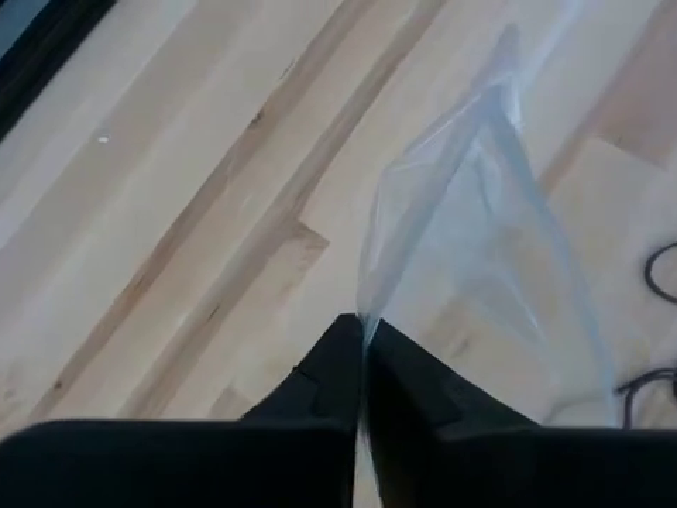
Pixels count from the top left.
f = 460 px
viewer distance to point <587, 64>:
28 cm
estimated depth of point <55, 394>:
26 cm
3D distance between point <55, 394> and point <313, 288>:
16 cm
